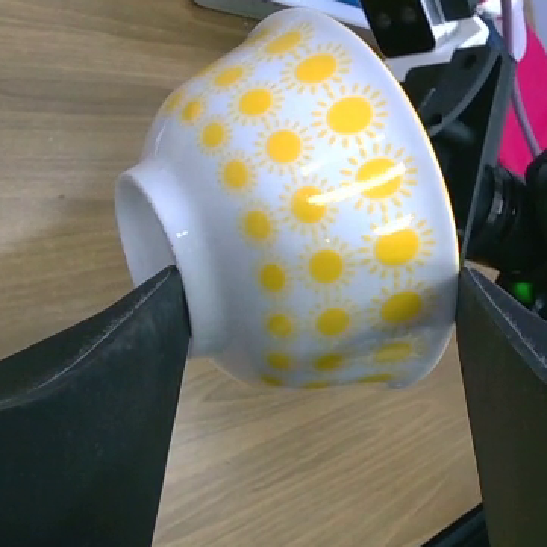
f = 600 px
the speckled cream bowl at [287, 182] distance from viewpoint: 128mm.
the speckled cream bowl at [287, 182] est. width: 97mm.
